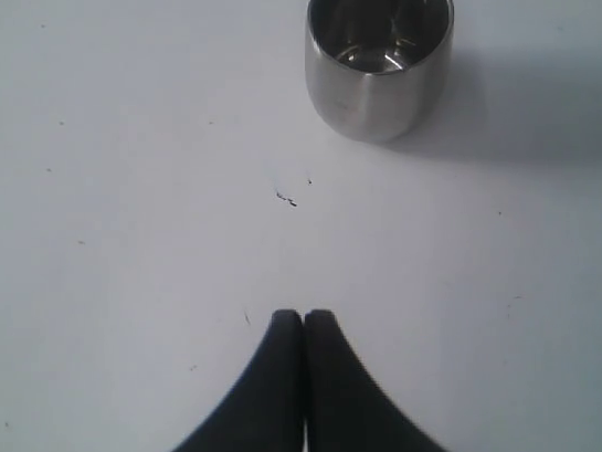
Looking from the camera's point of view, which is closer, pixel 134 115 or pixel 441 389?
pixel 441 389

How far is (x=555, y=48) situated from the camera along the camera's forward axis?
0.329 m

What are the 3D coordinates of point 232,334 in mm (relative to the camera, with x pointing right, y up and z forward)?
(-35, -56, 283)

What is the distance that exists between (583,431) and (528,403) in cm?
2.5

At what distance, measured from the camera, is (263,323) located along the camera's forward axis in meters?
0.284

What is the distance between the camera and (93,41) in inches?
14.23

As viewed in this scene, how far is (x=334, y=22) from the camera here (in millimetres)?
284

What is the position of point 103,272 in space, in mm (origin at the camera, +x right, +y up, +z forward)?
(-109, -25, 301)

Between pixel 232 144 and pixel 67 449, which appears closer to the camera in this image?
pixel 67 449

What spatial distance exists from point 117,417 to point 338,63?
20.1cm

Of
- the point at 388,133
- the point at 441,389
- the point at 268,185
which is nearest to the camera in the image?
the point at 441,389

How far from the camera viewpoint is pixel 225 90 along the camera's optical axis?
0.339 meters

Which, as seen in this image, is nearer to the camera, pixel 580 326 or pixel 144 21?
pixel 580 326

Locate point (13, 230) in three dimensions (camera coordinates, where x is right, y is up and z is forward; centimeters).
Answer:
(-16.6, -0.2, 31.5)

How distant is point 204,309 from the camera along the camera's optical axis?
28.9 cm

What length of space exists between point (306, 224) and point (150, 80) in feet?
0.470

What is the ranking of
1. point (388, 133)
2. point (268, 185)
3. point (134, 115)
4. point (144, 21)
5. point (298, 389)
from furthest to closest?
point (144, 21)
point (134, 115)
point (268, 185)
point (388, 133)
point (298, 389)

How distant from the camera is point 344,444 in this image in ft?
0.230

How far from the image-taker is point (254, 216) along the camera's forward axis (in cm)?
30.6

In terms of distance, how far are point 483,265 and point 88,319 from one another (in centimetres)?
21.0

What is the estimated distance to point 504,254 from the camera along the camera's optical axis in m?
0.287

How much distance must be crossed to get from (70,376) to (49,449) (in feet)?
0.112

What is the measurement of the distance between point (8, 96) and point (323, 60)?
224mm
